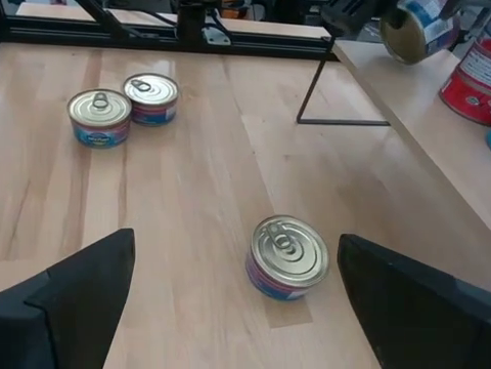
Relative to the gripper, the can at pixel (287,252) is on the right.
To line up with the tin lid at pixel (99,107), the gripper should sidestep left.
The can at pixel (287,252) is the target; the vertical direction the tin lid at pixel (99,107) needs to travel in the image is down.
